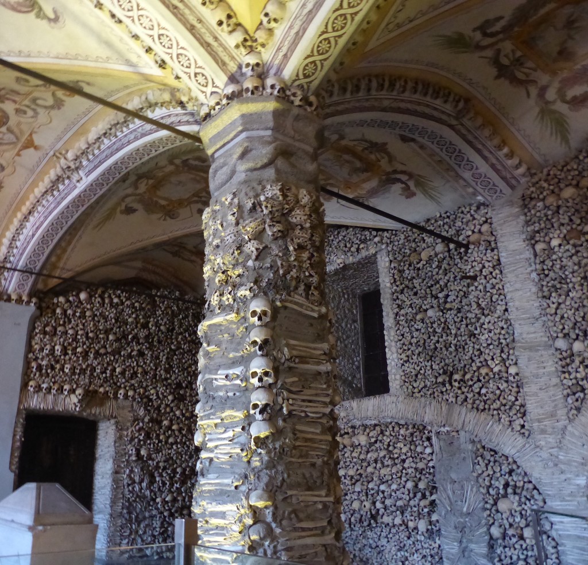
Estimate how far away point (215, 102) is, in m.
3.24
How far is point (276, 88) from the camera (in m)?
3.12
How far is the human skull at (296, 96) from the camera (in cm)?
313.9
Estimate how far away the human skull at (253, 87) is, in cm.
313.1
